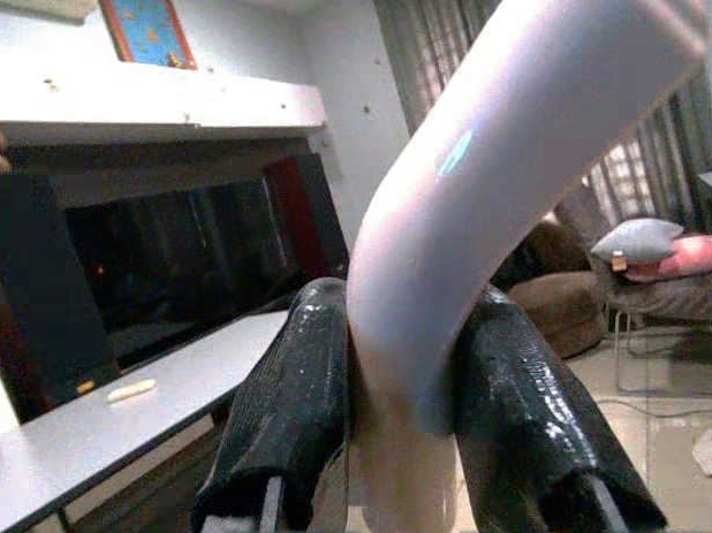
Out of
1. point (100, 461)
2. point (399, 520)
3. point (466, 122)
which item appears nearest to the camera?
point (466, 122)

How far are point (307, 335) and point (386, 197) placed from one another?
0.023m

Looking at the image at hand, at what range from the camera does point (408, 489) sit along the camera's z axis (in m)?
0.082

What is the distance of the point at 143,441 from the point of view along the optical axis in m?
0.870

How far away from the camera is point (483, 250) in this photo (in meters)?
0.063

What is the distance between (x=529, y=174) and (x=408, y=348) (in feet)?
0.096

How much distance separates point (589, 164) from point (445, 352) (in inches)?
1.30

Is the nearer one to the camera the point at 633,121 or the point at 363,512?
the point at 633,121

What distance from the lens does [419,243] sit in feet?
0.207

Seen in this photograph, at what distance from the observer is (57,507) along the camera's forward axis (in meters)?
0.769

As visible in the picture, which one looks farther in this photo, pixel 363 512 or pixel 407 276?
pixel 363 512

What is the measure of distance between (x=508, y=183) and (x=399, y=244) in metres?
0.016

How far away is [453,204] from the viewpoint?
6.1cm

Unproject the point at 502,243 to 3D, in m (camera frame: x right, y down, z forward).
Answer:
(0.020, -0.003, 0.064)

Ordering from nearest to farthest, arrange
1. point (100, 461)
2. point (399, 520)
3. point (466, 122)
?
point (466, 122), point (399, 520), point (100, 461)

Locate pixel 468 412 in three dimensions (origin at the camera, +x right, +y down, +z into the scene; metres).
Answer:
(0.016, 0.021, 0.066)

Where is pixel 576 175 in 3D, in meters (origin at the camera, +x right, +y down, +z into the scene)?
(0.030, -0.012, 0.063)

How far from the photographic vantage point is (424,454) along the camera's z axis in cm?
7.7

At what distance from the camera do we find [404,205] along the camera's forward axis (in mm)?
64

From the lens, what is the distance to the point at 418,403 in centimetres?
7.2

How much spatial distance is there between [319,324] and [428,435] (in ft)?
0.086

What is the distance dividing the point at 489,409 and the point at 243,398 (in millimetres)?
32
